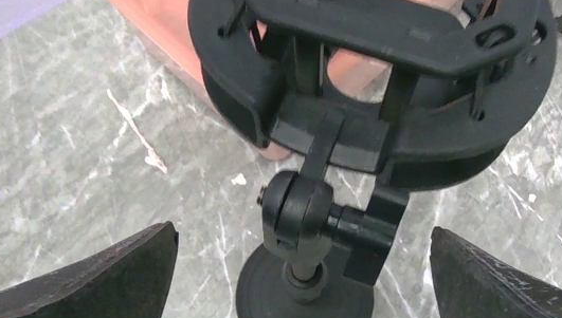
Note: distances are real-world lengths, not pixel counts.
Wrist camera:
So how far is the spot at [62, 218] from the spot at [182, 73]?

Roughly 0.162 metres

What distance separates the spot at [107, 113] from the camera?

Roughly 0.441 metres

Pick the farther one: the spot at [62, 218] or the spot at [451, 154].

The spot at [62, 218]

